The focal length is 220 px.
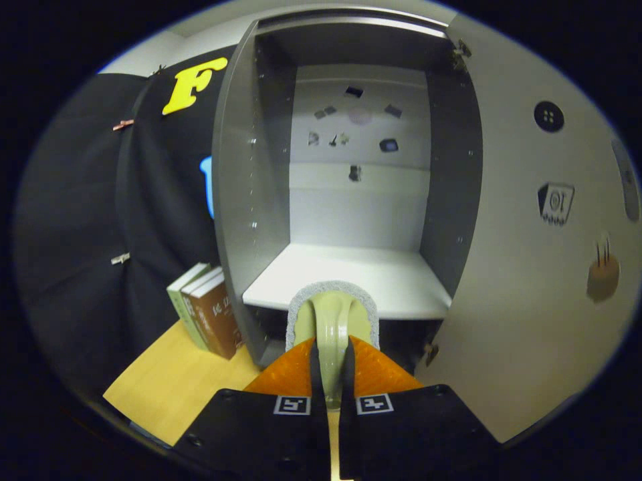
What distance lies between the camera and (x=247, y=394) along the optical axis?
0.065 meters

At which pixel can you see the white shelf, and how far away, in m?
[368,277], 0.352 m

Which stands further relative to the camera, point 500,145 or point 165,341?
point 165,341

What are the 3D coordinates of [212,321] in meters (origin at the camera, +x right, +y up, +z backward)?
(-0.226, -0.187, -0.382)

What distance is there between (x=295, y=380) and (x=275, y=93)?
478 mm

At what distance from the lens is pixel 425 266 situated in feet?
1.259

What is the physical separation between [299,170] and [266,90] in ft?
0.742

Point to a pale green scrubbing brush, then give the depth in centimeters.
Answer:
[332, 321], 14.1 centimeters

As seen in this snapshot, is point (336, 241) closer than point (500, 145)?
No

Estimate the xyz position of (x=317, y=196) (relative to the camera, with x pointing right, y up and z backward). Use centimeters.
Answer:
(-0.7, 11.3, -48.6)

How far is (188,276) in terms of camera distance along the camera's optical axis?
0.411 meters

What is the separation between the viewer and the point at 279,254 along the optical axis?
44.4cm

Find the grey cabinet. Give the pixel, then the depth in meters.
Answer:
(234, 200), 0.274 meters

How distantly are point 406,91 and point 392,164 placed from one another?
21.8cm

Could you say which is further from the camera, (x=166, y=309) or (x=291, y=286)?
(x=166, y=309)

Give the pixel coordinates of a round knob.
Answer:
(549,116)

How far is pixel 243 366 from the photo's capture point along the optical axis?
41.5cm

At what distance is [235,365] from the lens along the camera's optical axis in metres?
0.415

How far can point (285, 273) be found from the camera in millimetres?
365

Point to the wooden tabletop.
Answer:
(174, 387)

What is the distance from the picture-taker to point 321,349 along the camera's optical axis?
0.123 meters

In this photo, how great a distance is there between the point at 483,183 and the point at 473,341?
20.8cm
